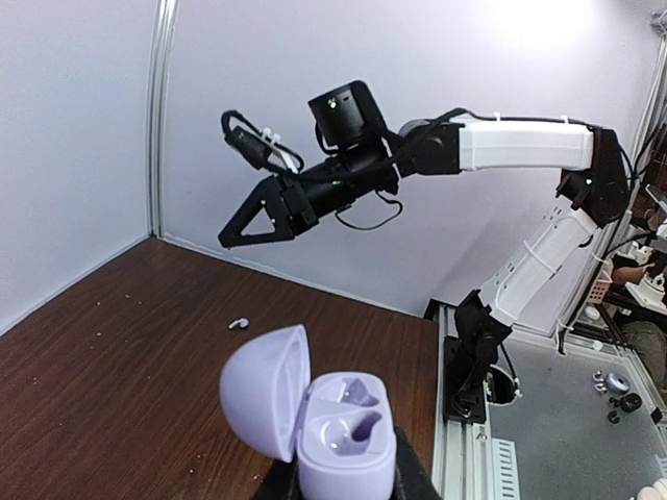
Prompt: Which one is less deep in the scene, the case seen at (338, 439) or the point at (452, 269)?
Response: case seen at (338, 439)

